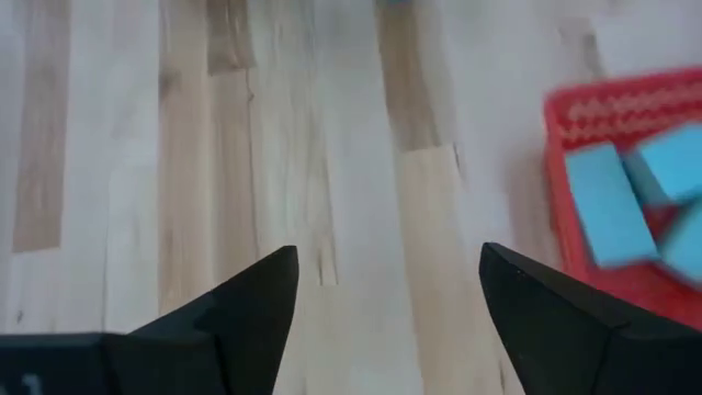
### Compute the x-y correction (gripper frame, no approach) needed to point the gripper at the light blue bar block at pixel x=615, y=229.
It's 122 mm right and 21 mm down in the gripper's frame.

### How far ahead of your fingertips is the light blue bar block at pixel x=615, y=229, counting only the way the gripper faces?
About 67 mm along the axis.

